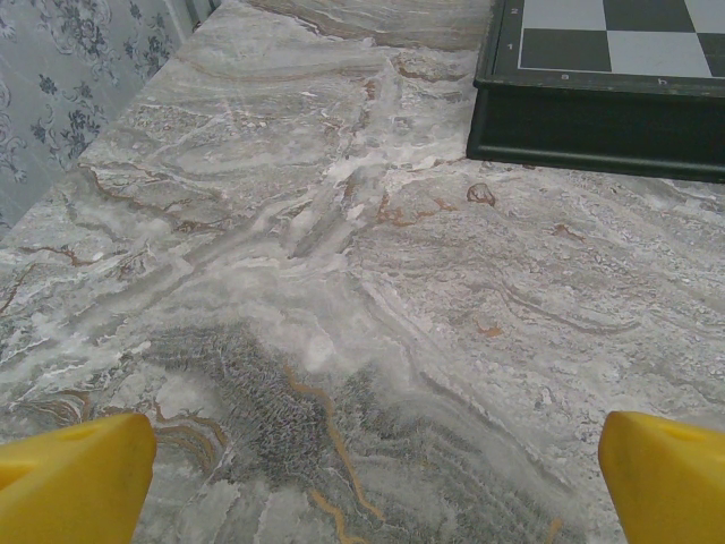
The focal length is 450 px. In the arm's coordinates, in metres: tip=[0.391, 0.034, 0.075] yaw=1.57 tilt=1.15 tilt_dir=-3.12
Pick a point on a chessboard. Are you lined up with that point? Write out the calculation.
Chessboard: at (612, 78)
Going straight down, the gripper lands at: (386, 505)
Error right in the picture ≈ 0.106 m
Error up in the picture ≈ 0.158 m
Picture right, in the arm's axes = (cos(yaw), sin(yaw)) = (cos(1.57), sin(1.57)) = (0.001, 1.000)
Picture up, in the arm's axes = (-sin(yaw), cos(yaw)) = (-1.000, 0.001)
Move = error right * picture right + error up * picture up = 0.106 * (0.001, 1.000) + 0.158 * (-1.000, 0.001) = (-0.158, 0.106) m
Goal = tip + move = (0.391, 0.034) + (-0.158, 0.106) = (0.233, 0.140) m
Distance to move = sqrt((-0.158)^2 + 0.106^2) = 0.190 m
Lined up (within 0.02 m)? 0.190 >= 0.02, so no
